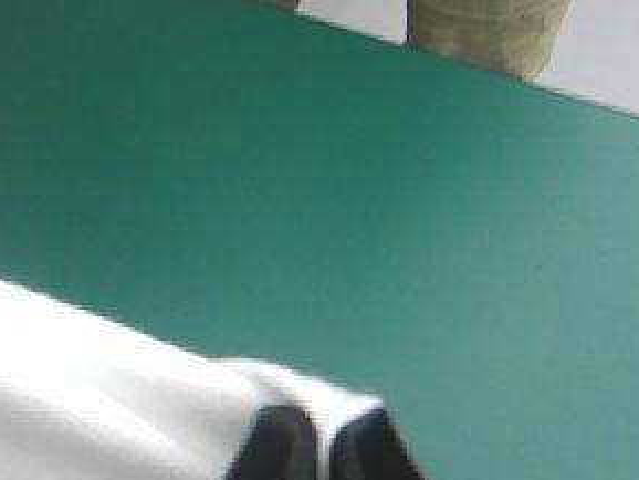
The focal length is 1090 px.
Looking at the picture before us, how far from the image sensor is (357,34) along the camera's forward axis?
2.332ft

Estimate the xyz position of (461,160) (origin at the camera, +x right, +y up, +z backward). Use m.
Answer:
(0.085, 0.048, -0.653)

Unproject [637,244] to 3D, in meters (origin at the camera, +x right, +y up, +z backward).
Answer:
(0.181, -0.002, -0.626)

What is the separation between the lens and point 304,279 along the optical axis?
589 millimetres

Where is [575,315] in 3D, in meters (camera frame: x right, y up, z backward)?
(0.138, -0.040, -0.592)

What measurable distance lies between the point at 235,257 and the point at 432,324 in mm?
112

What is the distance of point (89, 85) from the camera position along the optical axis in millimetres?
662

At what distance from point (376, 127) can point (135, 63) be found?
6.15 inches

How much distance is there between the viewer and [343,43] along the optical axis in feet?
2.319

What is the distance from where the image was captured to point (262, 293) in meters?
0.582

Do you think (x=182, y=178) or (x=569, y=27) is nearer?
(x=182, y=178)

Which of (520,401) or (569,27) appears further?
(569,27)

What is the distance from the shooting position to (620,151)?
2.194ft

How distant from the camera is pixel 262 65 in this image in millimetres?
687

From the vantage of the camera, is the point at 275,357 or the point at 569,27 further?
the point at 569,27

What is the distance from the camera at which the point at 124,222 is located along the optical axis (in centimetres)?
60.1

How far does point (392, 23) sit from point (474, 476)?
148.2cm

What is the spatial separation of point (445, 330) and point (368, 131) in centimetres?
14.5

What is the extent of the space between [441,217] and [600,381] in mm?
127

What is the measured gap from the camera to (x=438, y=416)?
0.547 m

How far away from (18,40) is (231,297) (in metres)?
0.233
